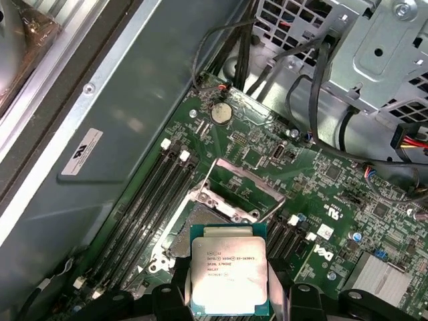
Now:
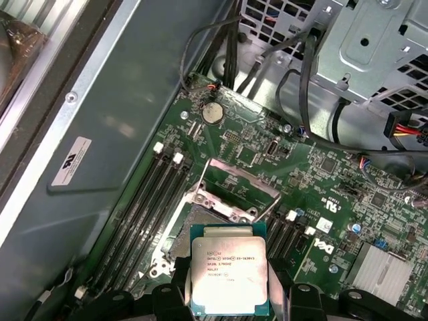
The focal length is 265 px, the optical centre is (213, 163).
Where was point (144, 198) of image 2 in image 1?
[147, 194]
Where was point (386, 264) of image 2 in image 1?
[385, 274]
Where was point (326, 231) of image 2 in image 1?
[327, 238]
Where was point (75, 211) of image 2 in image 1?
[80, 202]
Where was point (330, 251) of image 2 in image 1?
[329, 258]
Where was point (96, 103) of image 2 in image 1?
[111, 96]
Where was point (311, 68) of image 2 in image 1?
[324, 75]
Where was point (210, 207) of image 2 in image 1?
[213, 207]
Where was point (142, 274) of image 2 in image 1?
[141, 269]
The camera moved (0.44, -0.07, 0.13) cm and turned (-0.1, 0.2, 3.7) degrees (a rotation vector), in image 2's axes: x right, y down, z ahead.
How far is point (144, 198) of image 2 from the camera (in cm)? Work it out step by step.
Same point in image 1: (147, 194)
Lens distortion: small
Corrected for the turn = (147, 194) rotated by (0.1, -0.2, -3.7) degrees = (148, 198)
Disparity in x = 148 - 144 = 4 px, too small to triangulate
Depth ≈ 24.9 cm
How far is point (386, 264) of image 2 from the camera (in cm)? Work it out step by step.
Same point in image 1: (385, 274)
Lens distortion: small
Corrected for the turn = (385, 274) rotated by (0.1, -0.2, -3.7) degrees = (390, 262)
Disparity in x = 390 - 386 = 4 px, too small to triangulate
Depth ≈ 24.1 cm
